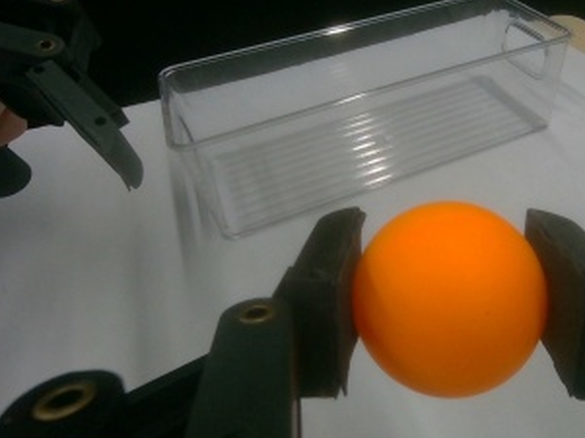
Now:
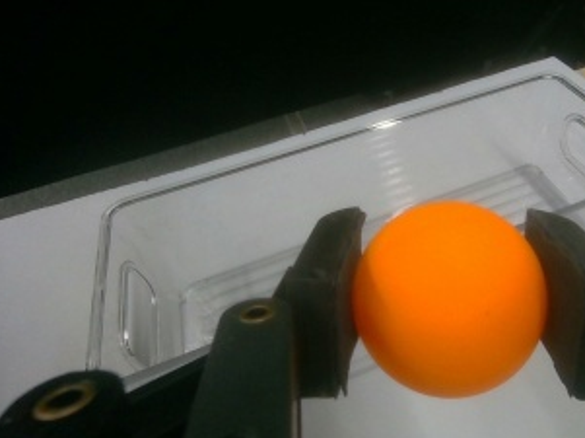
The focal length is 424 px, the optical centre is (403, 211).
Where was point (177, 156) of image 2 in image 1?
hidden
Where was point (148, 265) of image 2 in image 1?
[188, 125]
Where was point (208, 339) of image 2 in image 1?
[234, 188]
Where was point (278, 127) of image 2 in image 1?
hidden
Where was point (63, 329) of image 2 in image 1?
[115, 190]
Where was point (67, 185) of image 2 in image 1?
hidden
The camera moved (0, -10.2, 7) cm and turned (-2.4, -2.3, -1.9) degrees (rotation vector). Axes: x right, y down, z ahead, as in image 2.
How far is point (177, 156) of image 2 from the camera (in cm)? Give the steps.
In image 1: hidden, so can't triangulate
Estimated depth ≈ 133.2 cm
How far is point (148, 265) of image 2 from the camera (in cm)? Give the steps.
In image 1: (188, 125)
Lens distortion: small
Corrected for the turn = (188, 125) rotated by (2.4, 2.3, 1.9) degrees = (210, 101)
Parallax in y = 101 - 265 = -164 px
Pixels from centre = 101 - 211 = -110 px
Depth = (focal length × move down - pixels from centre × move ahead) / parallax = (424 × (-10.2) - (-110) × 7) / (-164) = (-4324.8 - (-770)) / (-164) = -3554.8 / (-164) = 21.7 cm
